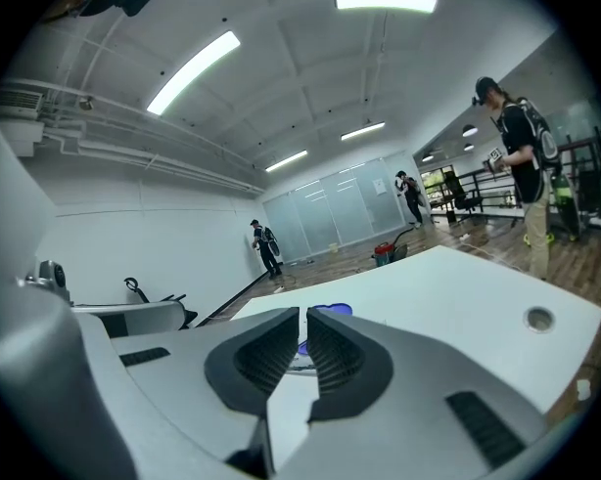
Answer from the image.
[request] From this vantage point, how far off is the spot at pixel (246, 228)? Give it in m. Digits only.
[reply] 4.11
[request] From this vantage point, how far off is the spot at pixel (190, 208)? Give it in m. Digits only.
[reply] 2.57
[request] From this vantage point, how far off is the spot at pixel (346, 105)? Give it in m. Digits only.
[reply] 2.93
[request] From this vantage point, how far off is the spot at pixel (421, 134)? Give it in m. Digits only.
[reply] 2.78
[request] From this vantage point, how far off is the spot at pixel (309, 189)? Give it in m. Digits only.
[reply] 4.64
